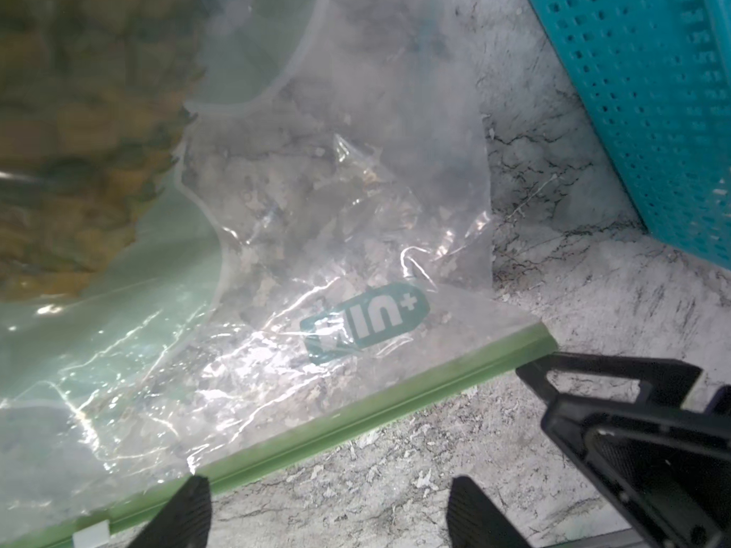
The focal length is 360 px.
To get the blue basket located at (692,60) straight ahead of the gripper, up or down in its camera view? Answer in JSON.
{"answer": "up"}
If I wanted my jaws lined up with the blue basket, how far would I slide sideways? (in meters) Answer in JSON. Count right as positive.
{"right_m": 0.179}
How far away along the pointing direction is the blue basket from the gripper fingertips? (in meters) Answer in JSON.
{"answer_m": 0.139}
